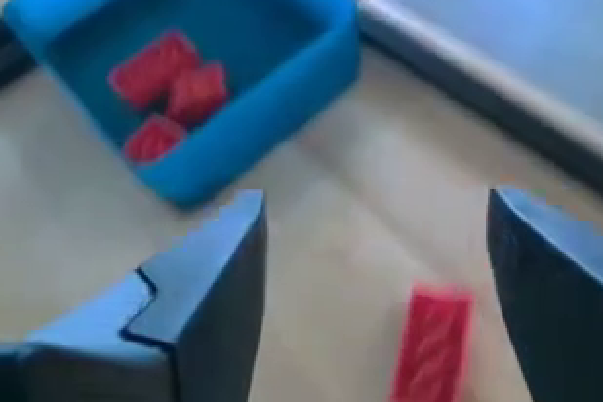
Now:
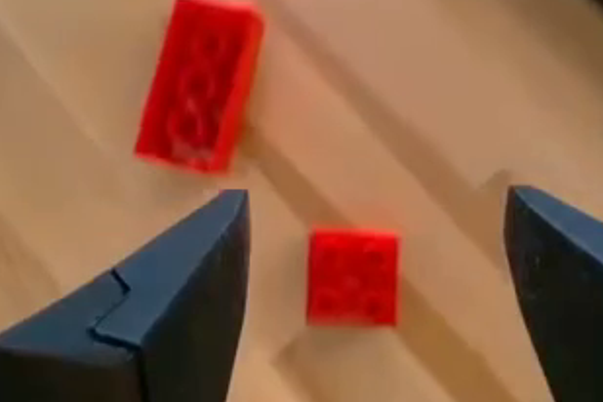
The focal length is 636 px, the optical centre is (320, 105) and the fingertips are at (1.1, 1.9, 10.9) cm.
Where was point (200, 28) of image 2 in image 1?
[430, 311]
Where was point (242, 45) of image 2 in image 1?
[462, 326]
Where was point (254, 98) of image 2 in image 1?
[471, 371]
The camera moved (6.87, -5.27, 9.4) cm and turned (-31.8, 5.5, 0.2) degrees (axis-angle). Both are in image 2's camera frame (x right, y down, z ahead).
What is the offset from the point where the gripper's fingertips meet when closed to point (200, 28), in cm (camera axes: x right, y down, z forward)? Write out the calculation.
In image 1: (430, 311)
Lens distortion: small
Without the rotation = (430, 311) rotated by (31.8, -5.5, -0.2) degrees = (365, -53)
Shift in x = 365 - 200 = 165 px
Pixels from centre = 365 - 320 = 45 px
Depth = (focal length · move right - pixels from centre · move ahead) / shift = (636 · 6.87 - 45 · 9.4) / 165 = (4369.32 - 423) / 165 = 3946.32 / 165 = 23.9 cm
Right of the camera = (x - centre x) · depth / focal length = (200 - 320) · 23.9 / 636 = -4.5 cm
Down from the camera = (y - centre y) · depth / focal length = (28 - 105) · 23.9 / 636 = -2.9 cm
From the fingertips = (right, down, depth) - fingertips = (-4.5, -2.9, 23.9) - (1.1, 1.9, 10.9) = (-5.6, -4.8, 13.0) cm
Between the fingers? no
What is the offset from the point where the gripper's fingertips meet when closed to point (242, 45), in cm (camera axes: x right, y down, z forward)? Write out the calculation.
In image 1: (462, 326)
Lens distortion: small
Without the rotation = (462, 326) rotated by (31.8, -5.5, -0.2) degrees = (394, -39)
Shift in x = 394 - 242 = 152 px
Pixels from centre = 394 - 320 = 74 px
Depth = (focal length · move right - pixels from centre · move ahead) / shift = (636 · 6.87 - 74 · 9.4) / 152 = (4369.32 - 695.6) / 152 = 3673.72 / 152 = 24.2 cm
Right of the camera = (x - centre x) · depth / focal length = (242 - 320) · 24.2 / 636 = -3.0 cm
Down from the camera = (y - centre y) · depth / focal length = (45 - 105) · 24.2 / 636 = -2.3 cm
From the fingertips = (right, down, depth) - fingertips = (-3.0, -2.3, 24.2) - (1.1, 1.9, 10.9) = (-4.1, -4.2, 13.3) cm
Between the fingers? no
